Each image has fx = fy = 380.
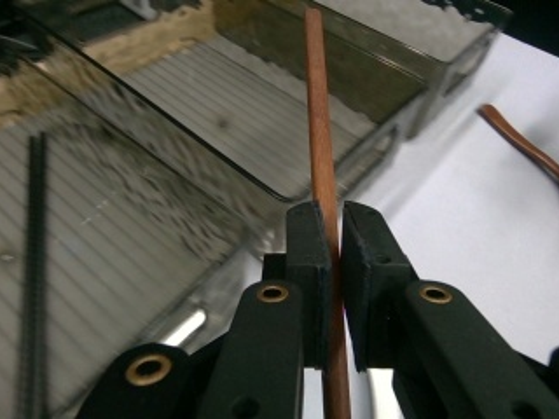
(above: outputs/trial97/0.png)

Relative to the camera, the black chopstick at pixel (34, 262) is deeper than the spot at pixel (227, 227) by 4.5 cm.
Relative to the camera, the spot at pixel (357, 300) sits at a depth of 8.0 cm.
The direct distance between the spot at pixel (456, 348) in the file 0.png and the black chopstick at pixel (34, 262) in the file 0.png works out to 24.7 cm.
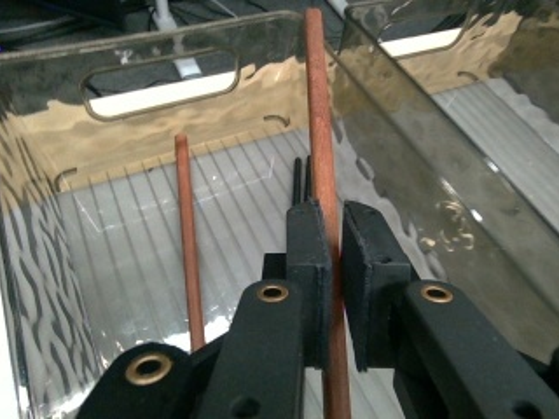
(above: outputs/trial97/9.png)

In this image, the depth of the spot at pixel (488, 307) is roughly 15.0 cm.
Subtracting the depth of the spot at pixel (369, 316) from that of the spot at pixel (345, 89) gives 11.9 cm.
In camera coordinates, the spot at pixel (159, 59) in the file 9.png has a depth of 19.4 cm.
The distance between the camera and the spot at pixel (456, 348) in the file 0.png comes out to 5.5 cm.
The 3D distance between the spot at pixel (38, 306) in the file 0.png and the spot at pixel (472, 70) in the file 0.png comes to 40.3 cm.
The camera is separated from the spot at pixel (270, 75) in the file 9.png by 23.0 cm.
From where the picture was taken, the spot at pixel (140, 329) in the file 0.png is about 21.4 cm away.
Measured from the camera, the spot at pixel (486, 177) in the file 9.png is 15.9 cm away.
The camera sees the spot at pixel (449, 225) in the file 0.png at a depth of 27.9 cm.
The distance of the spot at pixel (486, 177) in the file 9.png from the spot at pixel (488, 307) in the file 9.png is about 5.5 cm.
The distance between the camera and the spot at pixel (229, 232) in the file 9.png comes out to 21.1 cm.
